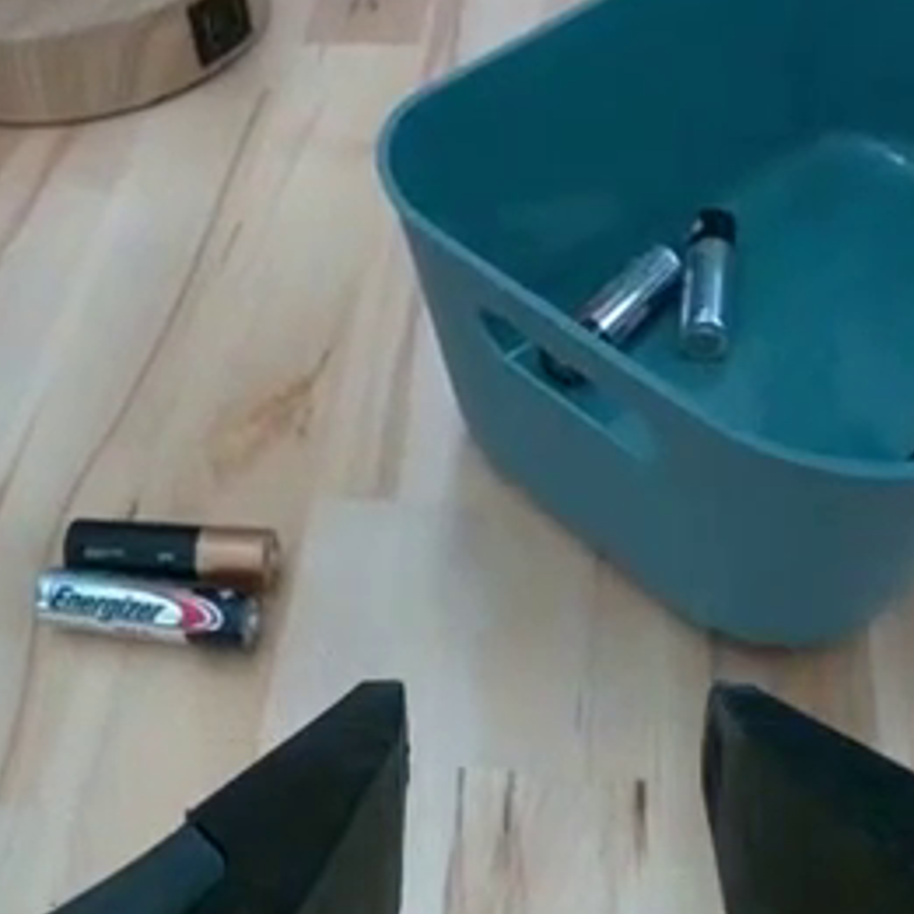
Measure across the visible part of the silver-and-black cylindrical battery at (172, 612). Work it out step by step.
Real size ≈ 5.1 cm
Edge pixels: (35, 595), (257, 624)
Size in the image = sqrt((257 - 35)^2 + (624 - 595)^2) = 224 px
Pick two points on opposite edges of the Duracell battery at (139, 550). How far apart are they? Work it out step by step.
Real size ≈ 4.9 cm
Edge pixels: (63, 545), (276, 561)
Size in the image = sqrt((276 - 63)^2 + (561 - 545)^2) = 214 px
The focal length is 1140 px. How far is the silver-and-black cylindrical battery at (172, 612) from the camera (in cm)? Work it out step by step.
Depth = focal length * real size / size in the image = 1140 * 5.1 / 224 = 26.0 cm
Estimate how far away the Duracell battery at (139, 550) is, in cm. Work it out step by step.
Depth = focal length * real size / size in the image = 1140 * 4.9 / 214 = 26.1 cm
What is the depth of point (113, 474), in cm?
28.9
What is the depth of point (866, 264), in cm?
31.8
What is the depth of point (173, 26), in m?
0.381
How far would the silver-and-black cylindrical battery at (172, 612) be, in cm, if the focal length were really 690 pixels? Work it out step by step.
Depth = focal length * real size / size in the image = 690 * 5.1 / 224 = 15.7 cm
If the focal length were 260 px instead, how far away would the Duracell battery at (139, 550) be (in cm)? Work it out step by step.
Depth = focal length * real size / size in the image = 260 * 4.9 / 214 = 6.0 cm
